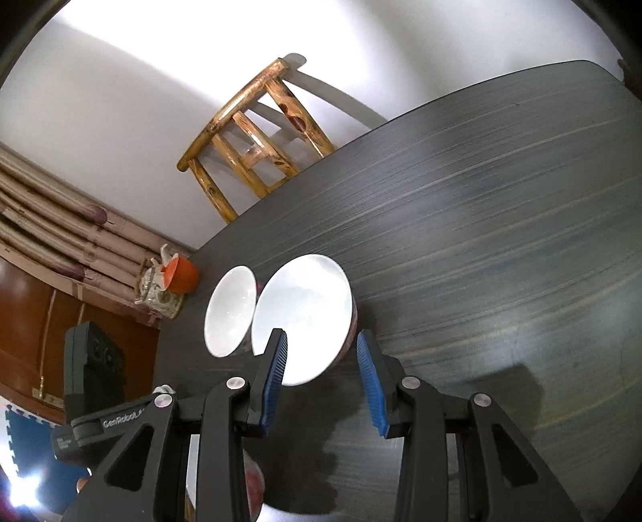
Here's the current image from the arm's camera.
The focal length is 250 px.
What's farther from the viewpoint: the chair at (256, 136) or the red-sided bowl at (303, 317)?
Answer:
chair
